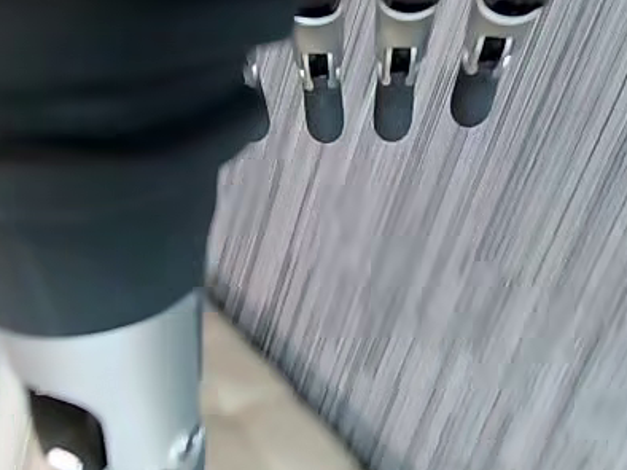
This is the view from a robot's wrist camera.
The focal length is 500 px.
Which is nearer in depth, the spot at x=148, y=109 or the spot at x=616, y=281? Use a full sentence.
=> Of the spot at x=148, y=109 and the spot at x=616, y=281, the lower depth value goes to the spot at x=148, y=109.
What distance separates the spot at x=260, y=199 from the camera? Report lengths in centimetres. A rough figure will do. Use a full sentence.
=> From where the picture was taken, the spot at x=260, y=199 is about 110 cm away.
I'm wondering how far the spot at x=568, y=464 is from the spot at x=260, y=199. Report lengths in centimetres. A rough figure will do. Use a full sentence.
=> The spot at x=260, y=199 and the spot at x=568, y=464 are 74 cm apart.
Is distance camera to the spot at x=443, y=346 smaller than 100 cm?
=> Yep.
What depth does the camera see the spot at x=568, y=464 at? Report lengths in centimetres. A rough figure will do. Use a full sentence.
=> By my estimate, the spot at x=568, y=464 is 61 cm from the camera.
Along the viewing direction, how far away is the spot at x=7, y=405? Report lengths in centimetres. A rough figure will do. Use a full sentence.
=> From the viewpoint of this photo, the spot at x=7, y=405 is 94 cm away.
What is the distance between the camera and the spot at x=263, y=338? Report lengths in centimetres. A rough figure will do. Use a full sentence.
=> From the lens, the spot at x=263, y=338 is about 104 cm away.
